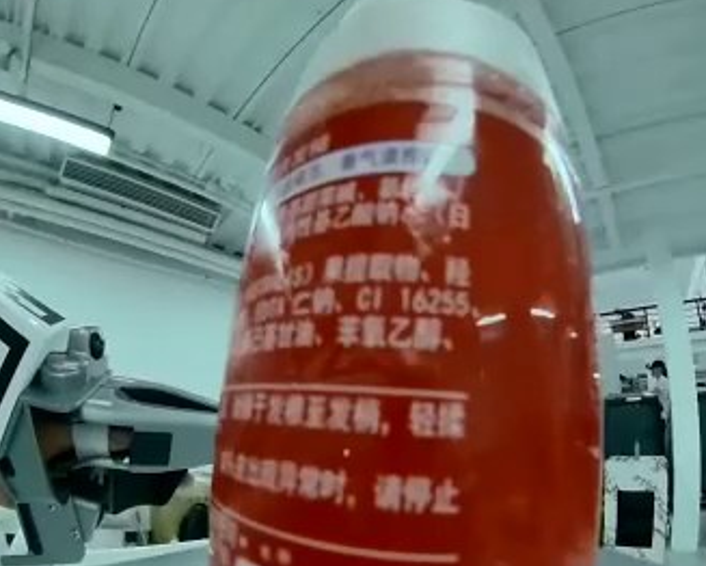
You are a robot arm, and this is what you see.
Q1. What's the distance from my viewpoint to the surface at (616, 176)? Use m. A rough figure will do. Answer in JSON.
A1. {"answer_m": 2.0}

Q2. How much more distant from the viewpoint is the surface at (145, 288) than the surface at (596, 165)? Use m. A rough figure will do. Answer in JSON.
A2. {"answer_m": 1.1}

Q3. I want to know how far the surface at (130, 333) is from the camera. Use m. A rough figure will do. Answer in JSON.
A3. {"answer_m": 2.6}

